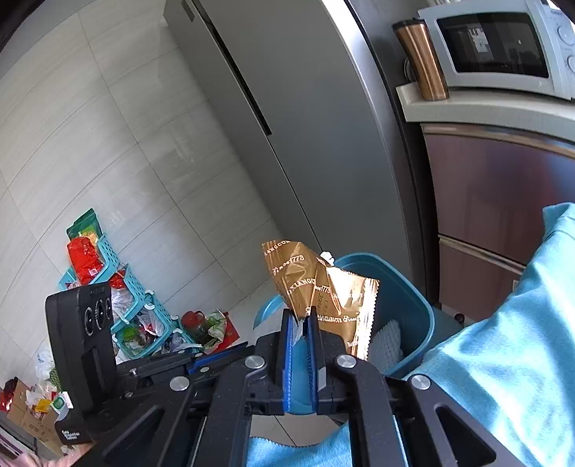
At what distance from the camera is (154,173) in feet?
3.469

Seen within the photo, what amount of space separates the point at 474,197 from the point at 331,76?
0.419m

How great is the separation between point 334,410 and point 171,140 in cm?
128.4

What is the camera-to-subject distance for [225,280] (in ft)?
4.547

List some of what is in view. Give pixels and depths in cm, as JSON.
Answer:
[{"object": "bin", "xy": [405, 295], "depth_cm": 25.2}, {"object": "crinkled gold foil snack wrapper", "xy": [319, 291], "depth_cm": 12.5}]

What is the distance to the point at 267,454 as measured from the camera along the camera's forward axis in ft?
0.439

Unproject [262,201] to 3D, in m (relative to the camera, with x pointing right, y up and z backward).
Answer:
(-0.146, 0.189, -1.381)

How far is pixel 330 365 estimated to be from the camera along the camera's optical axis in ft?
0.240

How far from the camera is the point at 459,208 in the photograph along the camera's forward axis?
0.480m

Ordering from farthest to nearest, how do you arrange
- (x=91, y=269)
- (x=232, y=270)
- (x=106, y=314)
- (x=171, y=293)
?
(x=232, y=270)
(x=171, y=293)
(x=91, y=269)
(x=106, y=314)

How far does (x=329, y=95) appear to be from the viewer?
1.626ft

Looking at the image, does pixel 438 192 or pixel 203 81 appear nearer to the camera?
pixel 438 192

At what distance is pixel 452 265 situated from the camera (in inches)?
23.16

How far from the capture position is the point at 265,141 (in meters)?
0.888

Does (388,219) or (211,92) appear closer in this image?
(388,219)

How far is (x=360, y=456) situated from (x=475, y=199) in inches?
22.84

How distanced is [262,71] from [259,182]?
26.12 inches

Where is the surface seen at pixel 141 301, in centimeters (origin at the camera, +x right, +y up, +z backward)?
(-69.1, -29.9, -94.6)
